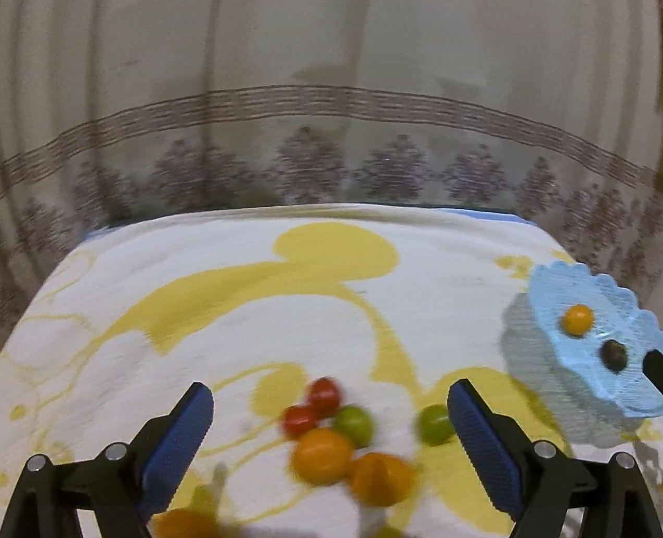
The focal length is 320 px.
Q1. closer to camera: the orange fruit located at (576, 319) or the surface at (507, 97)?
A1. the orange fruit located at (576, 319)

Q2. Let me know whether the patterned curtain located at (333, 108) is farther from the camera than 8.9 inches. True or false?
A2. true

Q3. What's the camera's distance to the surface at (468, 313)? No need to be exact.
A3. approx. 12 inches

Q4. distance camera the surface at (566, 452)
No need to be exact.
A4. approx. 7 inches

